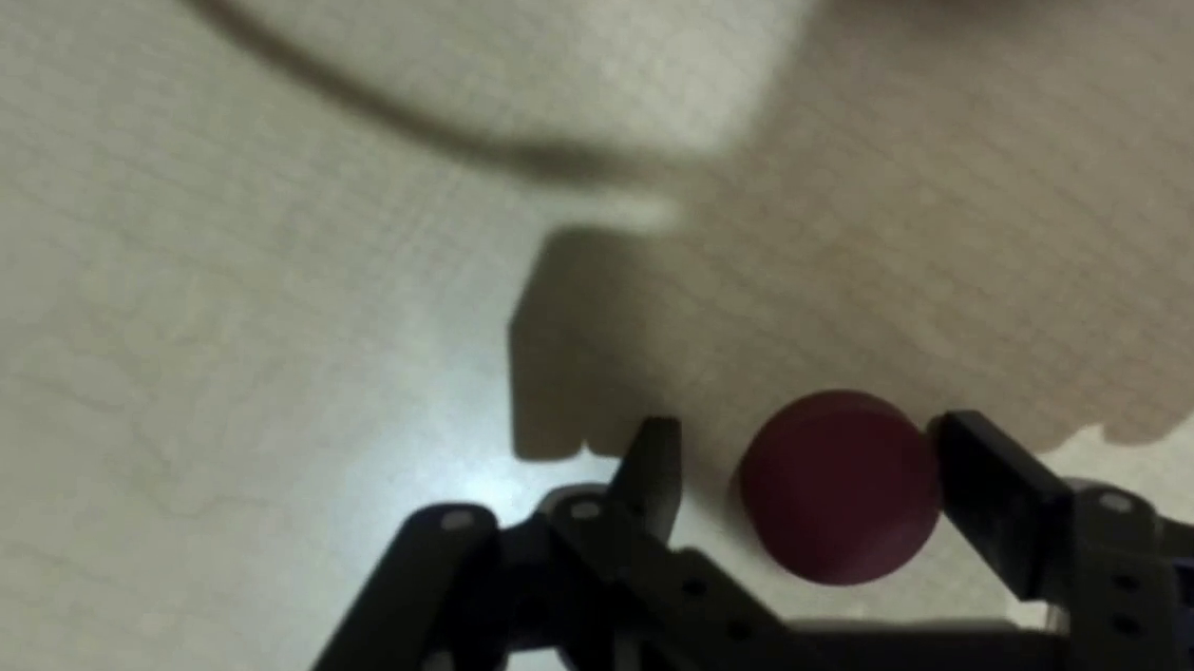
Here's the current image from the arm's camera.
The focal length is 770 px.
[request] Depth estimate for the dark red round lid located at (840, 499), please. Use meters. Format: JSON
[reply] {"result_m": 0.156}
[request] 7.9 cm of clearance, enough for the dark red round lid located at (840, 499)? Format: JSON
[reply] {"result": true}
